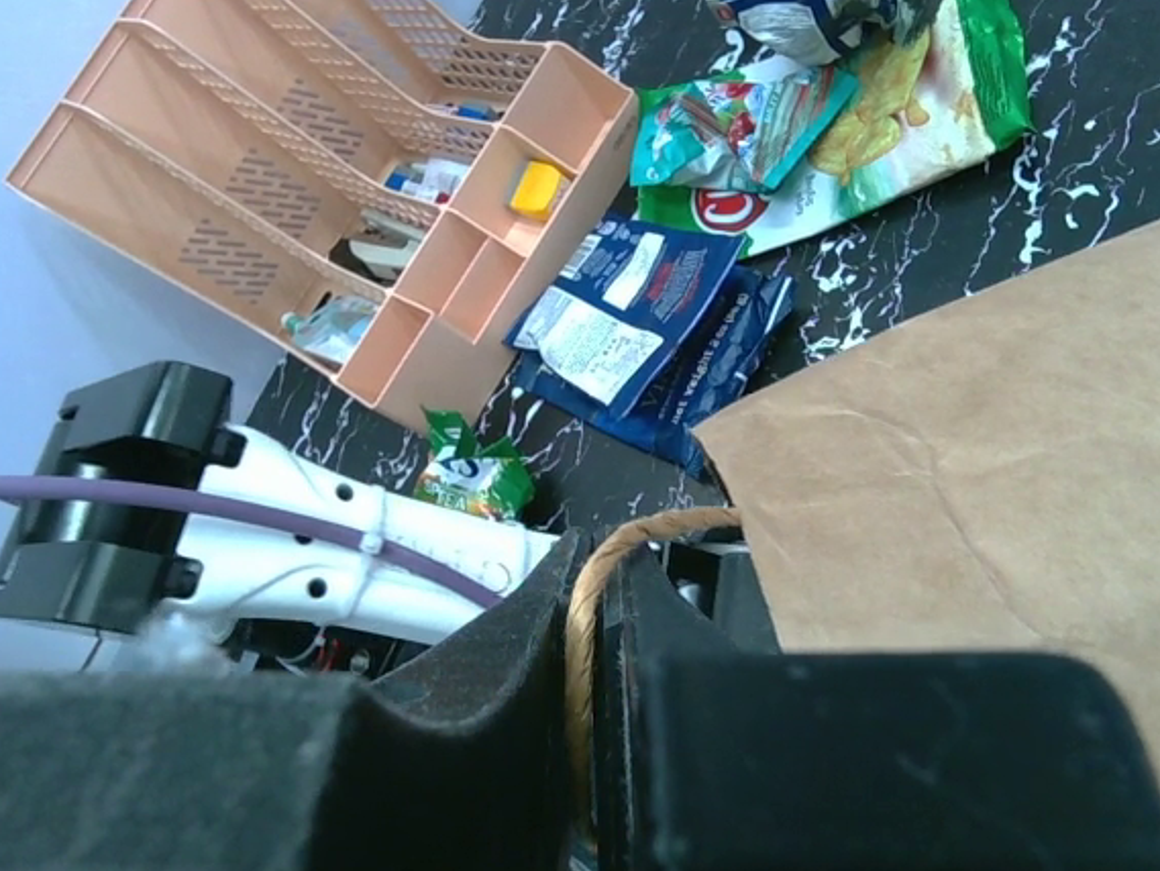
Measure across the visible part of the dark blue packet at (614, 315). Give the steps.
Actual size ≈ 13.1 cm
Opposite edges: (565, 380), (679, 231)
Size in the image = √((679 − 565)² + (380 − 231)²) = 188 px
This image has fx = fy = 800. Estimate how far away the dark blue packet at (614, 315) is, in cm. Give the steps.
Distance = focal length × actual size ÷ size in the image = 800 × 13.1 ÷ 188 = 55.7 cm
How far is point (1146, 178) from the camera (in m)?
0.44
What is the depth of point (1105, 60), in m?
0.48
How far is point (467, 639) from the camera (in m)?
0.09
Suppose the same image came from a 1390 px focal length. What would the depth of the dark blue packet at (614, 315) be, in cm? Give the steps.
Distance = focal length × actual size ÷ size in the image = 1390 × 13.1 ÷ 188 = 96.9 cm
